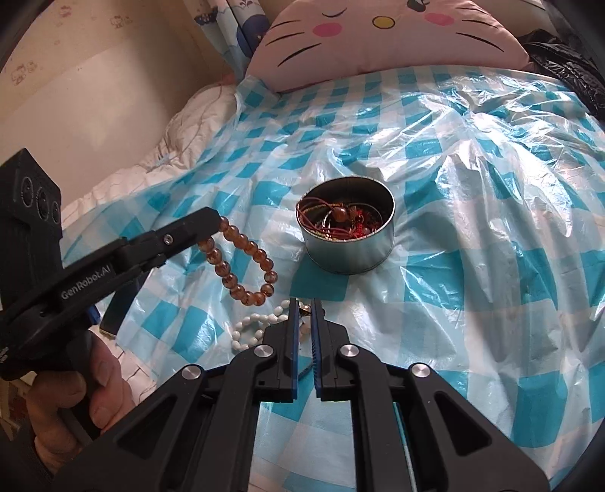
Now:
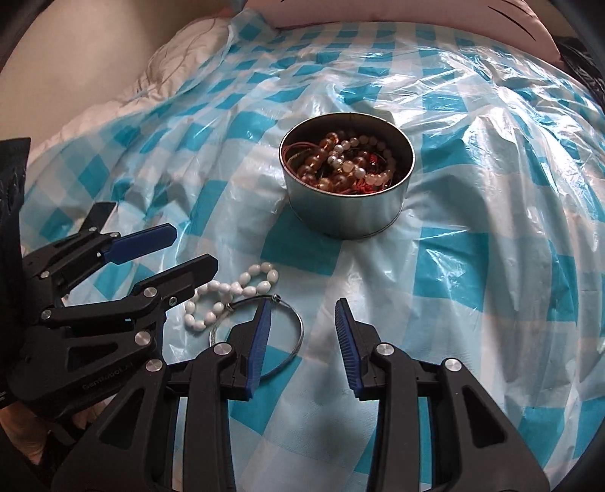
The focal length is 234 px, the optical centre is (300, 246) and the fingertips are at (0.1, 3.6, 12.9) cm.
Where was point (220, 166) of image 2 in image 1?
[249, 228]
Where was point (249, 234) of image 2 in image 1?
[279, 278]
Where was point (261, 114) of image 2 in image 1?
[277, 182]
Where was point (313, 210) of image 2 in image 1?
[325, 255]
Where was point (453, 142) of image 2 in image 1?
[428, 183]
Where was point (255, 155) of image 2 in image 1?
[277, 217]
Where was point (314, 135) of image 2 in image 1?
[321, 198]
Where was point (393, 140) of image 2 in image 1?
[380, 194]
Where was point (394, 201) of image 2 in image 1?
[383, 239]
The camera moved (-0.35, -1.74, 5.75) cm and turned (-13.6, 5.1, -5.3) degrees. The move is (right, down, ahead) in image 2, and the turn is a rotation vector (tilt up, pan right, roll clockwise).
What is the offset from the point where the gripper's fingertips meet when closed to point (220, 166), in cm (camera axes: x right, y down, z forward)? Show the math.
Match in image 1: (249, 228)
Lens distortion: small
With the camera's turn undone = (249, 228) rotated by (13.6, -5.1, 5.3) degrees = (228, 163)
Disparity in x = 228 − 220 = 8 px, too small to triangulate
Depth by eye ≈ 21.3 cm
Right of the camera ≈ -8.0 cm
Down from the camera ≈ -7.9 cm
From the fingertips = (right, down, depth) − fingertips = (-8.0, -7.9, 21.3) − (0.1, 3.6, 12.9) = (-8.1, -11.5, 8.4) cm
Would the fingertips close on that exact spot? no
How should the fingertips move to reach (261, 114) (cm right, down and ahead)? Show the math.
Match in image 1: (277, 182)
Lens distortion: too large to triangulate
Depth by eye ≈ 24.7 cm
Right of the camera ≈ -4.7 cm
Down from the camera ≈ -15.9 cm
From the fingertips = (right, down, depth) − fingertips = (-4.7, -15.9, 24.7) − (0.1, 3.6, 12.9) = (-4.8, -19.5, 11.8) cm
Would the fingertips close on that exact spot? no
